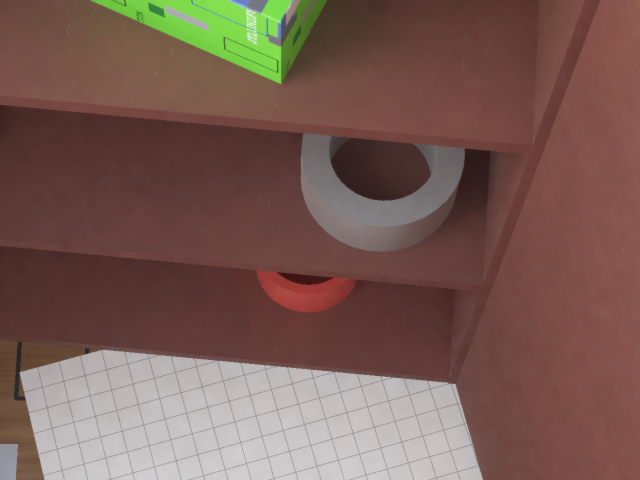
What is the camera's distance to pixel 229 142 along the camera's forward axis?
1126 mm

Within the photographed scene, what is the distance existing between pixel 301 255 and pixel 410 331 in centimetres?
25.5

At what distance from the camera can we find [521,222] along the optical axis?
3.146 feet

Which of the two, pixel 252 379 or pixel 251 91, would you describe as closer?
pixel 251 91

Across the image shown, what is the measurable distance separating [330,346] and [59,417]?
0.238 metres

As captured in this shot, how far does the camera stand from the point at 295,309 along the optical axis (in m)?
1.324

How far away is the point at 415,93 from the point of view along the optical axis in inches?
34.67

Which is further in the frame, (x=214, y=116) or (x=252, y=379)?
(x=252, y=379)

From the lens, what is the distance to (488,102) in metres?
0.879

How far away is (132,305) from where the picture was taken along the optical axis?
1326mm

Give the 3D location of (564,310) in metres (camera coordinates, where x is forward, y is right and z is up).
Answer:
(0.902, 0.144, -0.041)

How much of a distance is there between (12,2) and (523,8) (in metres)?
0.300

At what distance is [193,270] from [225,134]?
0.239 m

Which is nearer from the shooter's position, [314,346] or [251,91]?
[251,91]

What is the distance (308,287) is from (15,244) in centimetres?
28.1

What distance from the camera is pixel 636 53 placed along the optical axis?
26.85 inches

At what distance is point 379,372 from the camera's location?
1310 mm

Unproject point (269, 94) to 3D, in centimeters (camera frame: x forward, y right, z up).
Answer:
(87.8, -2.9, 8.3)

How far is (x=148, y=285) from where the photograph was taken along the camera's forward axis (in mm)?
1333

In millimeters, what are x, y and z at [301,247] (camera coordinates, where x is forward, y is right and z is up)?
(1097, -13, -5)

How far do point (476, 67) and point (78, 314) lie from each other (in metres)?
0.552

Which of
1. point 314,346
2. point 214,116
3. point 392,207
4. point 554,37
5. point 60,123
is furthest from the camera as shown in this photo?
point 314,346

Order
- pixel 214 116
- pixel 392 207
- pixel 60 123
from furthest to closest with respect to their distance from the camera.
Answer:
pixel 60 123, pixel 392 207, pixel 214 116
